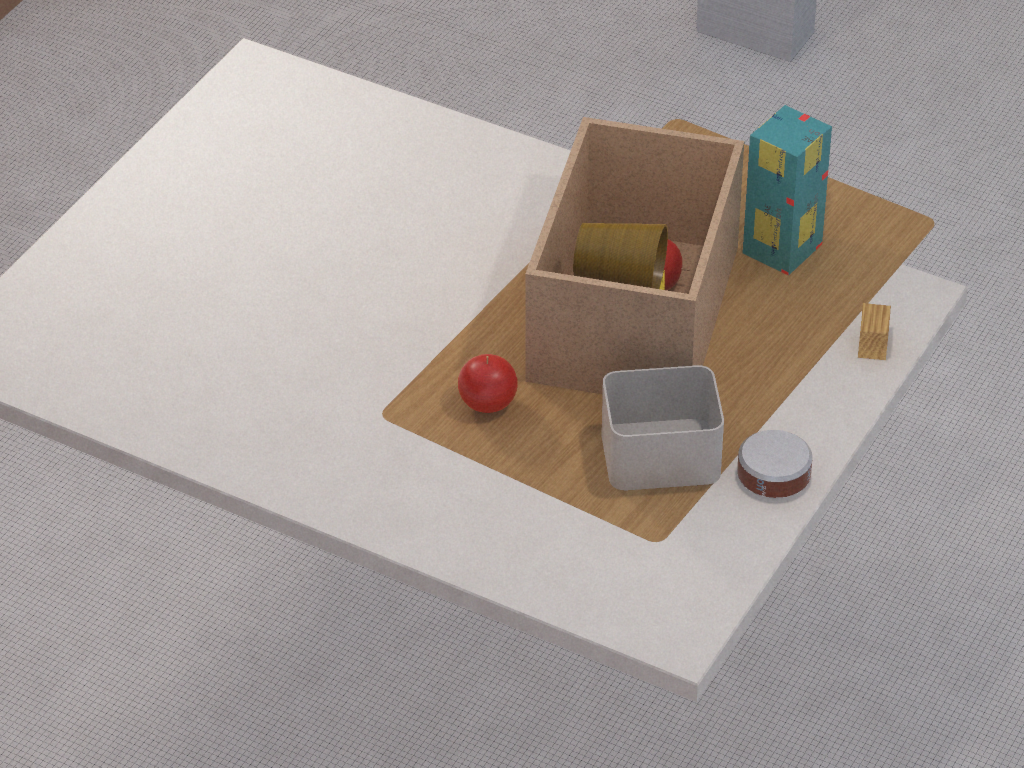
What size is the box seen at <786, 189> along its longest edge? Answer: 0.21 meters
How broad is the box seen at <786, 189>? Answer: 0.10 meters
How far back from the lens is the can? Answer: 3.61 meters
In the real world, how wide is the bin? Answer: 0.14 meters
